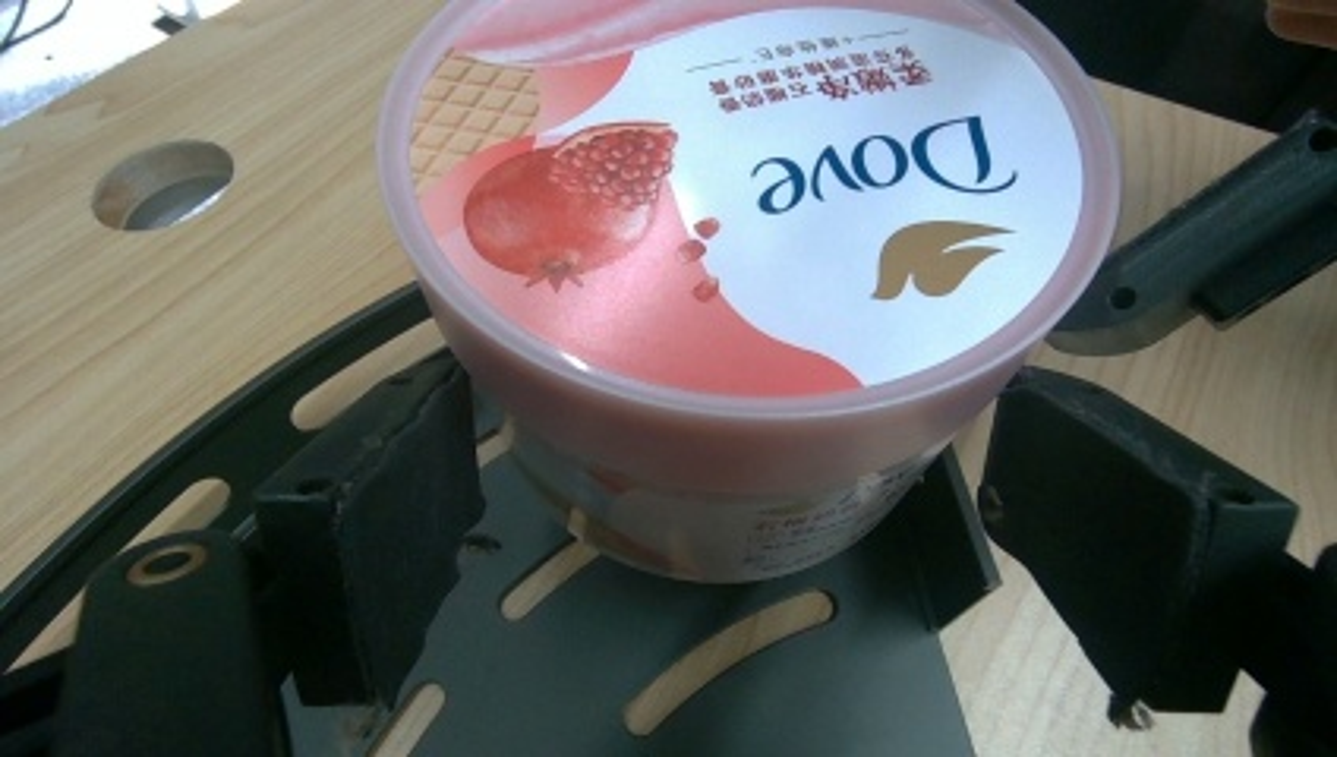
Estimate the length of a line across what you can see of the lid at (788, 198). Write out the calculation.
Physical size ≈ 7.9 cm
Edges: (392, 198), (1114, 198)
Size in the image = 1114 - 392 = 722 px
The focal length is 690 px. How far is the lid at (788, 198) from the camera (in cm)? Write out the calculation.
Distance = focal length · physical size / size in the image = 690 · 7.9 / 722 = 7.5 cm
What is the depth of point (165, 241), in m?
0.239
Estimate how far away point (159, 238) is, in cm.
24.0
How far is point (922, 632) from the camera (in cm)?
16.3
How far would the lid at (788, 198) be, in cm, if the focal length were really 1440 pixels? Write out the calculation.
Distance = focal length · physical size / size in the image = 1440 · 7.9 / 722 = 15.8 cm
